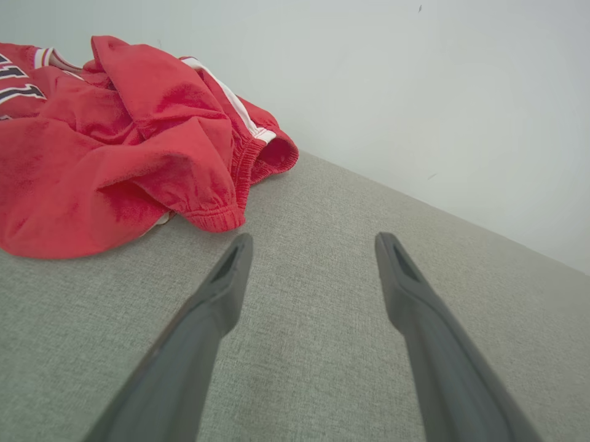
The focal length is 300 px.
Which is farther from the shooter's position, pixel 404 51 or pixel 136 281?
pixel 404 51

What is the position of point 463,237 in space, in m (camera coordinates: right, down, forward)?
(0.246, 0.024, 0.417)

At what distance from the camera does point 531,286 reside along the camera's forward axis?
0.37 m

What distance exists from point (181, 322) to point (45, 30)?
0.82m

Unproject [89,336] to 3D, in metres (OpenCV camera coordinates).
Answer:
(-0.118, 0.067, 0.170)

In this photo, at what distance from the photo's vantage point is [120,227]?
0.640ft

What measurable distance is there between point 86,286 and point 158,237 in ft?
0.19

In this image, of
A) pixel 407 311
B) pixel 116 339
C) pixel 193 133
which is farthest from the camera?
pixel 193 133

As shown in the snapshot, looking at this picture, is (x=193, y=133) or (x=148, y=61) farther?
(x=148, y=61)

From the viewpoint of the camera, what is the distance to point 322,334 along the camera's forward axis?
0.700 ft

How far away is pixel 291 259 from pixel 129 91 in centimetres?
18.7

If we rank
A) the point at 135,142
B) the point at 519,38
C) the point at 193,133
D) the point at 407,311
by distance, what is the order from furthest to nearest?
the point at 519,38 → the point at 135,142 → the point at 193,133 → the point at 407,311

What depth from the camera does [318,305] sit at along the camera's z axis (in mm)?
230

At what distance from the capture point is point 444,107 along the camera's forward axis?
0.56m

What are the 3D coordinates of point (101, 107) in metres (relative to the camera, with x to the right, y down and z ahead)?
(-0.152, -0.089, 0.239)

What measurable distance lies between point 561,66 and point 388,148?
33.3cm

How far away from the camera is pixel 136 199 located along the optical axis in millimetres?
202

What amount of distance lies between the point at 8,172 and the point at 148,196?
0.278 feet

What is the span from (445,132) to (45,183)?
0.63m

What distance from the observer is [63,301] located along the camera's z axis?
0.18 m

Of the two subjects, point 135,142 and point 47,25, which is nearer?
point 135,142

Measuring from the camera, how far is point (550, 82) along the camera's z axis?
0.51 m

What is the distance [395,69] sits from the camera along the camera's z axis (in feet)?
1.80
